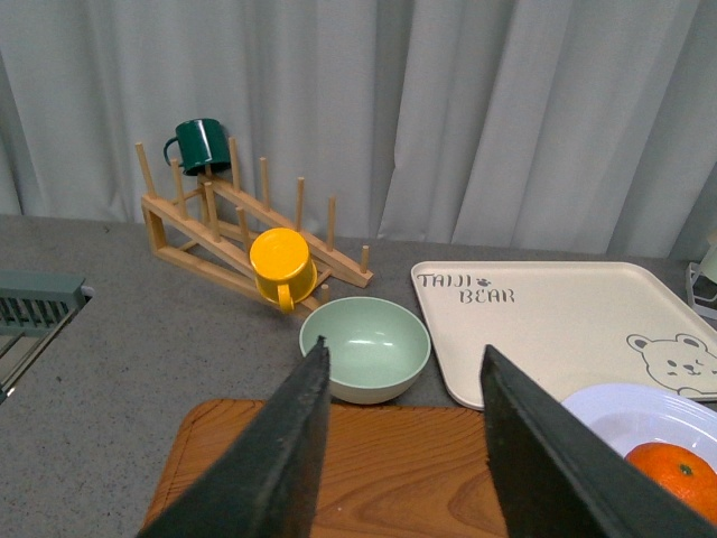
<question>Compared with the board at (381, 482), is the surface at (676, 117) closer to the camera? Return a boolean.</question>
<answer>False</answer>
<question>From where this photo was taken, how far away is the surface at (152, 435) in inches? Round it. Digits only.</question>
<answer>16</answer>
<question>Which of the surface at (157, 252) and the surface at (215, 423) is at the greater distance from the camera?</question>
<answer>surface at (157, 252)</answer>
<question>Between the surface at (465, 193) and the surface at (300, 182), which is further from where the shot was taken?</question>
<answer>surface at (465, 193)</answer>
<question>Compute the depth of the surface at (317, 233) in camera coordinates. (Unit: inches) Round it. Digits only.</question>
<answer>29</answer>
